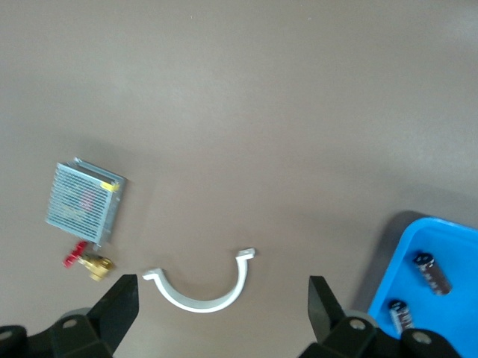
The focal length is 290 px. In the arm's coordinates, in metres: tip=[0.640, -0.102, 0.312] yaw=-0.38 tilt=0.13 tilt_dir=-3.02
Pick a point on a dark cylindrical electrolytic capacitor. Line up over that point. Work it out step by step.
Dark cylindrical electrolytic capacitor: pixel (426, 262)
Spot straight below the gripper: (257, 191)
Error right in the picture ≈ 0.256 m
Error up in the picture ≈ -0.104 m
Picture right, in the arm's axes = (cos(yaw), sin(yaw)) = (cos(-0.38), sin(-0.38)) = (0.929, -0.371)
Picture up, in the arm's axes = (-sin(yaw), cos(yaw)) = (0.371, 0.929)
Move = error right * picture right + error up * picture up = 0.256 * (0.929, -0.371) + (-0.104) * (0.371, 0.929) = (0.199, -0.192) m
Goal = tip + move = (0.640, -0.102) + (0.199, -0.192) = (0.839, -0.294) m
Length of the move = sqrt(0.199^2 + (-0.192)^2) = 0.277 m
Lined up before moving (within 0.02 m)? 0.277 >= 0.02, so no
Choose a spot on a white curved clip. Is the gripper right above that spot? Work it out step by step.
White curved clip: pixel (191, 305)
Spot straight below the gripper: (257, 191)
Error right in the picture ≈ -0.118 m
Error up in the picture ≈ -0.206 m
Picture right, in the arm's axes = (cos(yaw), sin(yaw)) = (cos(-0.38), sin(-0.38)) = (0.929, -0.371)
Picture up, in the arm's axes = (-sin(yaw), cos(yaw)) = (0.371, 0.929)
Move = error right * picture right + error up * picture up = -0.118 * (0.929, -0.371) + (-0.206) * (0.371, 0.929) = (-0.186, -0.148) m
Goal = tip + move = (0.640, -0.102) + (-0.186, -0.148) = (0.454, -0.250) m
Length of the move = sqrt((-0.186)^2 + (-0.148)^2) = 0.238 m
Lined up (within 0.02 m)? 0.238 >= 0.02, so no
